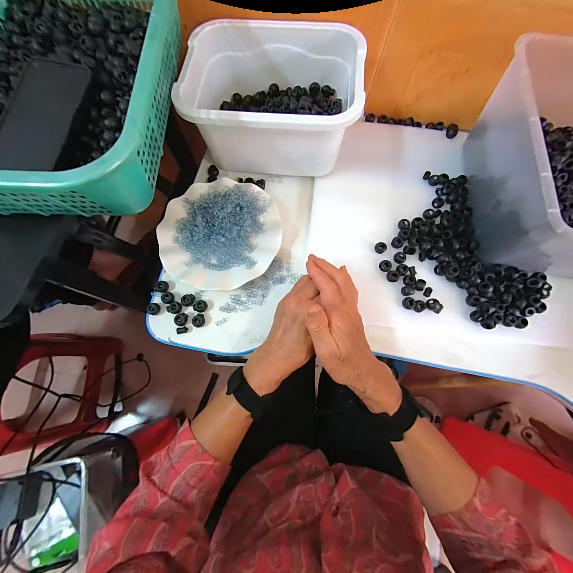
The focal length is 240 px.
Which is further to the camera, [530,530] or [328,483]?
[530,530]

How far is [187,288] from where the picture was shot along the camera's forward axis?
0.38 m

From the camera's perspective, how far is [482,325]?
0.35m

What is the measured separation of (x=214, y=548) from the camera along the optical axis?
0.32m

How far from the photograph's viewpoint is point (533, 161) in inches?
10.72

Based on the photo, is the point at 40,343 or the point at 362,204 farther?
the point at 40,343

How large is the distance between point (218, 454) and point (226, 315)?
0.17 m

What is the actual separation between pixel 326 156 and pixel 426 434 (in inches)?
15.67

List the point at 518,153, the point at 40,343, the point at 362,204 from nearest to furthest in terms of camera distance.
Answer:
the point at 518,153, the point at 362,204, the point at 40,343

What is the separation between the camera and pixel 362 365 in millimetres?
269

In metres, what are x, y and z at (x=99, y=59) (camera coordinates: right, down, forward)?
(-0.226, -0.274, 0.294)

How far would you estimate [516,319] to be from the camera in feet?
1.14

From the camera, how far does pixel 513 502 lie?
2.843ft

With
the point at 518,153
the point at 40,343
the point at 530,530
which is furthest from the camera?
the point at 530,530

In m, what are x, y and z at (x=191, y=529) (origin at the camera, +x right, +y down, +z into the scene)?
(-0.101, 0.257, 0.259)

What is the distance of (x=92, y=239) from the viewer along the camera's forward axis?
0.44 metres

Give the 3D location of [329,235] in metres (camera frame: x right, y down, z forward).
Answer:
(0.071, -0.083, 0.400)

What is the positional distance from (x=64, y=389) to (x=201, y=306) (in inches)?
38.50

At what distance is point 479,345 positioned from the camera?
1.164ft

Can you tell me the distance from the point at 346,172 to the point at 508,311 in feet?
1.08

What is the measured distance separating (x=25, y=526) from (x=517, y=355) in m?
0.99

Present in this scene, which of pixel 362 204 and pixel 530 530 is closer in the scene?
pixel 362 204

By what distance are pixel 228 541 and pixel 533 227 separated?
20.99 inches
